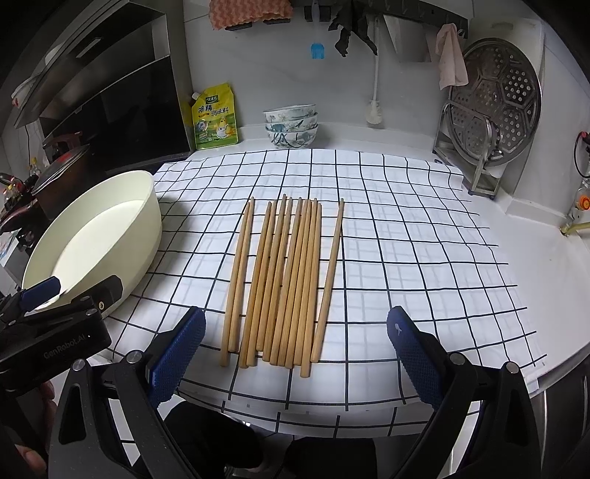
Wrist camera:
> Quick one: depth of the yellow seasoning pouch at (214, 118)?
502 millimeters.
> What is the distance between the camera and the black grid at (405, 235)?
280 millimeters.
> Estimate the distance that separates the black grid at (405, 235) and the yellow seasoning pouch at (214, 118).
545 millimeters.
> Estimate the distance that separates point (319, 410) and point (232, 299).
135 millimeters.
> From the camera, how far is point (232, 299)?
221 millimeters.
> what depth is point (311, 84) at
445 millimeters.
